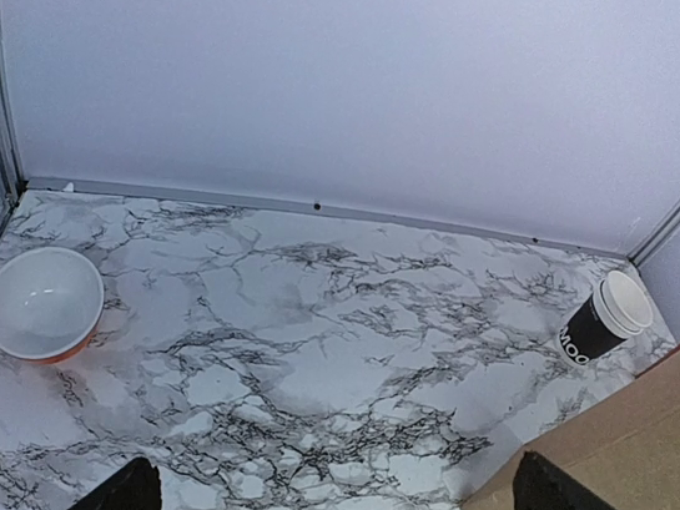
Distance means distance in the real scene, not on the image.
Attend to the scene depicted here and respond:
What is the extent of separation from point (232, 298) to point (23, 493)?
28.4 cm

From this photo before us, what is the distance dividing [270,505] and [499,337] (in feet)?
1.15

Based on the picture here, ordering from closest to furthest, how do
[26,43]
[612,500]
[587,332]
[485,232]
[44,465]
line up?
[612,500]
[44,465]
[26,43]
[587,332]
[485,232]

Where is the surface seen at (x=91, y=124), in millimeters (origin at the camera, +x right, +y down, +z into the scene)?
(-302, -162, 437)

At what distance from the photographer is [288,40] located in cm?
41.2

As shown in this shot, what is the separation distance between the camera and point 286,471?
32.9 cm

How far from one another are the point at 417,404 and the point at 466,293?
19.0 centimetres

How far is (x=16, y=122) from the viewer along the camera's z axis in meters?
0.41

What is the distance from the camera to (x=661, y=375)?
22.5 centimetres

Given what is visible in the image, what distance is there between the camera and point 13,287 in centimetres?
31.1

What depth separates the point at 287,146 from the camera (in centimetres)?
51.4

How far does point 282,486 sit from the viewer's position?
319 mm

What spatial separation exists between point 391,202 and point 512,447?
37.2 cm

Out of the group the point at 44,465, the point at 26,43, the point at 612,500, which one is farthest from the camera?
the point at 26,43

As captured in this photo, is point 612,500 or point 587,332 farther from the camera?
point 587,332

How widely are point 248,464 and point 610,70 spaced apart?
65.0 centimetres

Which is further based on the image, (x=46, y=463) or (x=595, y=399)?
(x=595, y=399)

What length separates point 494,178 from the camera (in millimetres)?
601

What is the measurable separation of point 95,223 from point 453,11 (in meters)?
0.47

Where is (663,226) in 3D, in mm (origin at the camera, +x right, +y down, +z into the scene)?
(716, -68, 745)

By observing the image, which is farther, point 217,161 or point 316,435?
point 217,161

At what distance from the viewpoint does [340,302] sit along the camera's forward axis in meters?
0.47

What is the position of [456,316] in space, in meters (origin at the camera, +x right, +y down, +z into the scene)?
(0.146, 0.076, 0.512)
